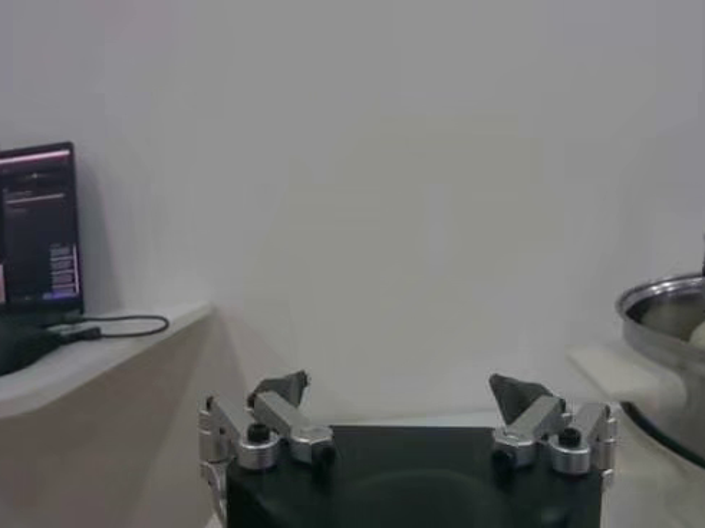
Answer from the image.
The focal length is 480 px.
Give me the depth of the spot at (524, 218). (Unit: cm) I'd estimate 63.2cm.
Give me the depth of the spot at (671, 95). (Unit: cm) I'd estimate 59.0cm.
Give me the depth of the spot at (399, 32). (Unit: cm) I'd estimate 63.5cm.
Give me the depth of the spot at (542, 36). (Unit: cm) I'd estimate 61.0cm.
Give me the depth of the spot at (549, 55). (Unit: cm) I'd estimate 61.0cm.
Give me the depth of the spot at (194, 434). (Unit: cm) I'd estimate 73.5cm.
